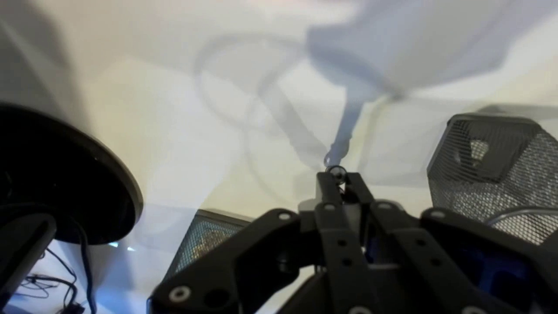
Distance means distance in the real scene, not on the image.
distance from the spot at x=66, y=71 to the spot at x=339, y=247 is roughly 27.2 centimetres
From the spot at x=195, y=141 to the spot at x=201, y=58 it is 8.5 centimetres.
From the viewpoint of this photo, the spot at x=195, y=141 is 30.0 centimetres away.
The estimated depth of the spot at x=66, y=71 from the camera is 26.1 centimetres.
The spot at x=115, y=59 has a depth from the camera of 25.0 centimetres.
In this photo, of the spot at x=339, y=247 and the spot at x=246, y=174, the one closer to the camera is the spot at x=339, y=247.
